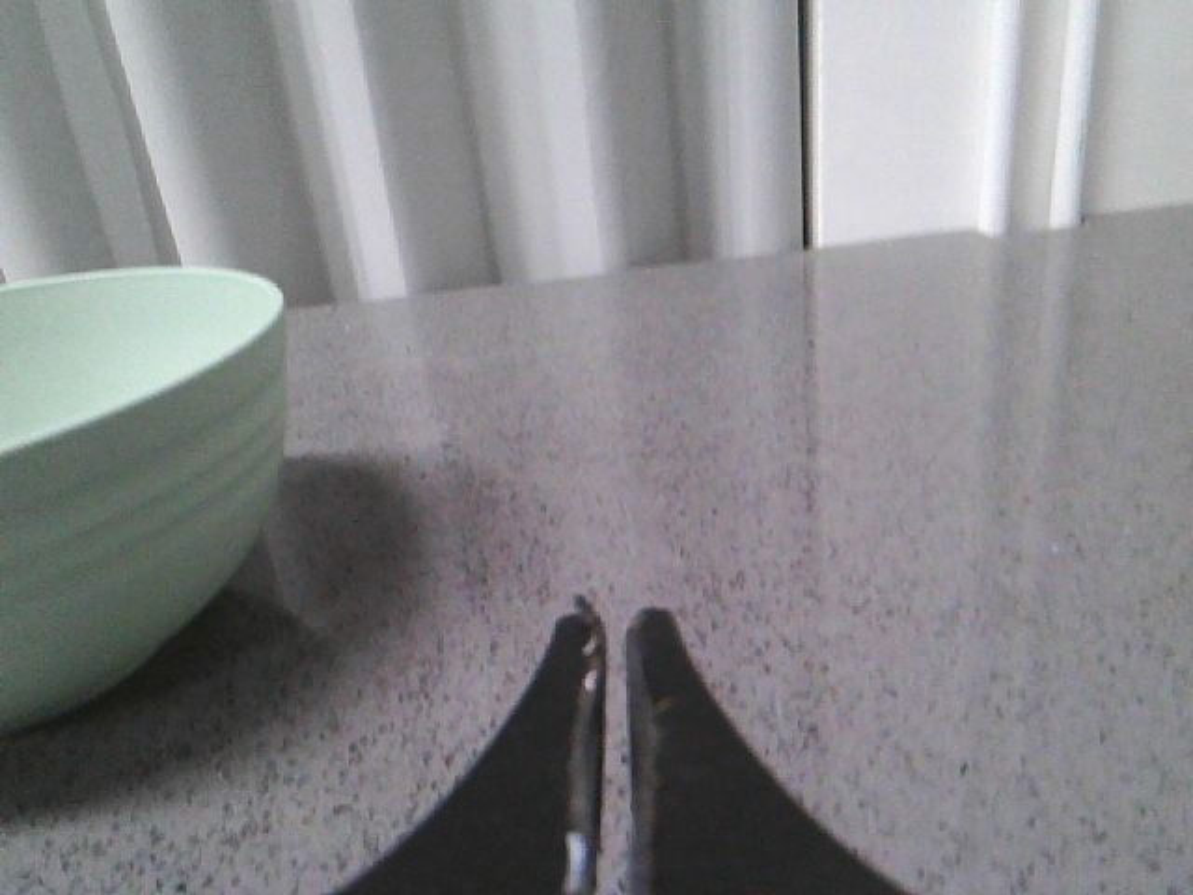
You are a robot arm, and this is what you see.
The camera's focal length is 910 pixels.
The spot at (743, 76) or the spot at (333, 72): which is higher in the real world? the spot at (333, 72)
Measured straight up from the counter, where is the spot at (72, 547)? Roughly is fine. 7 cm
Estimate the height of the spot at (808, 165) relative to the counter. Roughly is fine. 5 cm
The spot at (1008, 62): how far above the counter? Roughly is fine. 11 cm
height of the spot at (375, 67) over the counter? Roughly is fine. 15 cm
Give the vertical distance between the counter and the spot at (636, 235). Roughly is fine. 2 cm
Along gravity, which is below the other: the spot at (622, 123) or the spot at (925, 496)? the spot at (925, 496)
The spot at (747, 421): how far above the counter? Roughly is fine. 0 cm
